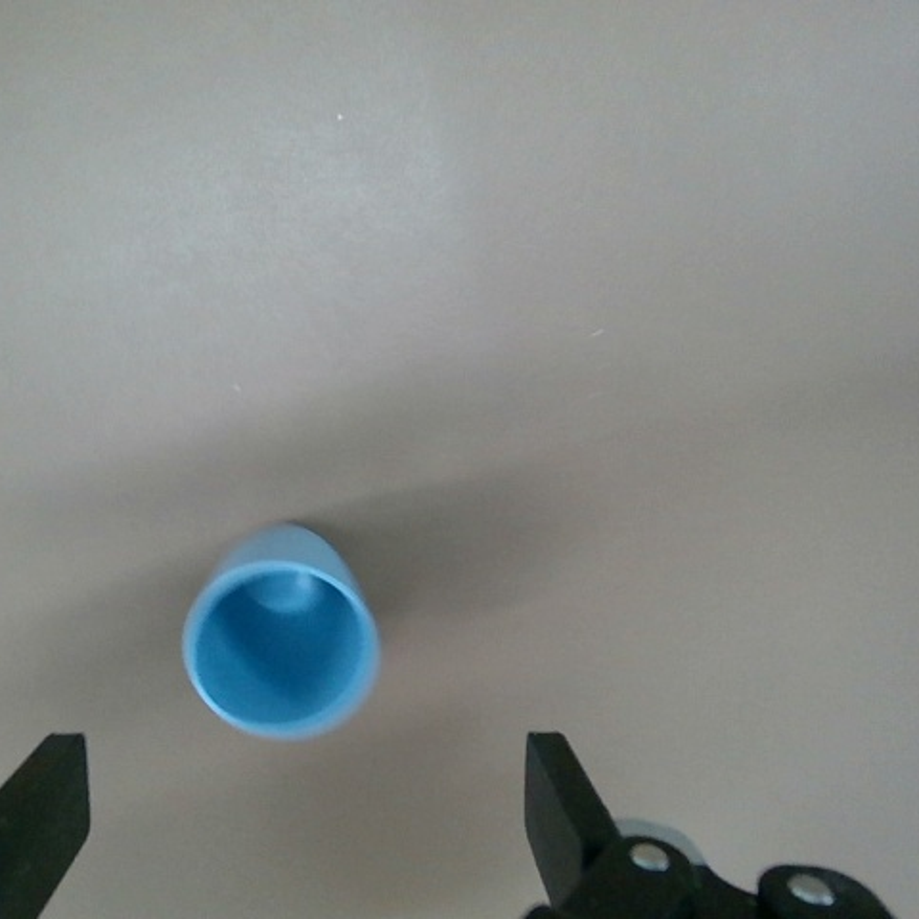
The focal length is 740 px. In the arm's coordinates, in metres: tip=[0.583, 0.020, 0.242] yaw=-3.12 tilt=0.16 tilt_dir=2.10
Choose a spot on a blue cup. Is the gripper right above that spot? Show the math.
Blue cup: pixel (280, 630)
Spot straight below the gripper: (302, 481)
Error right in the picture ≈ -0.015 m
Error up in the picture ≈ -0.077 m
Picture right, in the arm's axes = (cos(yaw), sin(yaw)) = (cos(-3.12), sin(-3.12)) = (-1.000, -0.022)
Picture up, in the arm's axes = (-sin(yaw), cos(yaw)) = (0.022, -1.000)
Move = error right × picture right + error up × picture up = -0.015 × (-1.000, -0.022) + (-0.077) × (0.022, -1.000) = (0.013, 0.077) m
Target = tip + move = (0.583, 0.020) + (0.013, 0.077) = (0.596, 0.097) m
Length of the move = √(0.013² + 0.077²) = 0.078 m
Lined up (within 0.02 m)? 0.078 ≥ 0.02, so no
